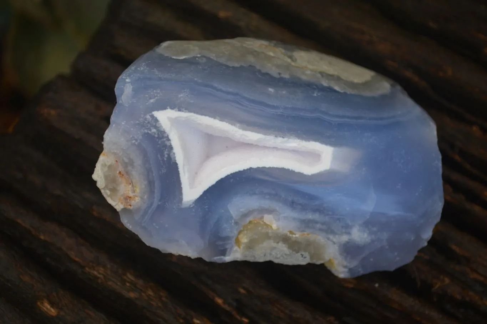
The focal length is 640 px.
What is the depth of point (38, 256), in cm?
15.7
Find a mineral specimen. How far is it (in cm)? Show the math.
Location: (270, 157)
Opposite edges: (107, 130), (441, 189)
Size in pixels = sqrt((441 - 107)**2 + (189 - 130)**2) = 339 px
Actual size ~ 6.8 cm
Distance from the camera = focal length * actual size / size in pixels = 640 * 6.8 / 339 = 12.8 cm
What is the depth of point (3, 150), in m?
0.164
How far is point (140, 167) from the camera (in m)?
0.129
